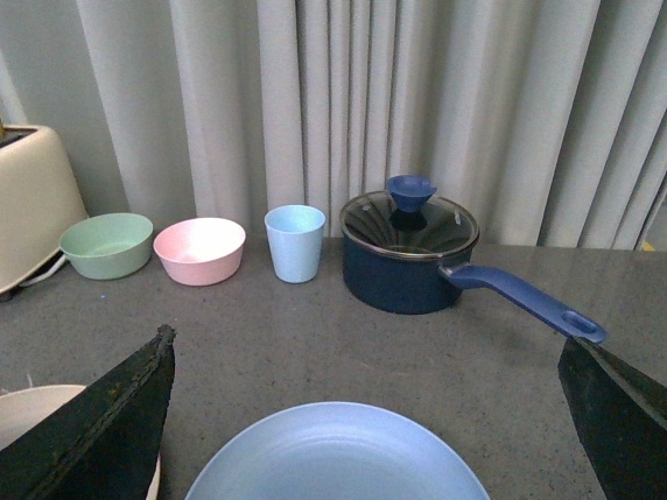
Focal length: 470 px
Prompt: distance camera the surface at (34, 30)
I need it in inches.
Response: Depth: 23.2 in.

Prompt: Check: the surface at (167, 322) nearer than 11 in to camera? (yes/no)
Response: No.

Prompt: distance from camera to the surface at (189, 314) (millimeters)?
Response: Roughly 547 mm.

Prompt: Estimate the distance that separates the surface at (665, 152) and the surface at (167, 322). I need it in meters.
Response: I get 0.667 m.

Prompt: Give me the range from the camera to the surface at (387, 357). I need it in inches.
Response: That's 19.4 in.

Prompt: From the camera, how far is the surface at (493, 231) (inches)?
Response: Roughly 28.7 in.

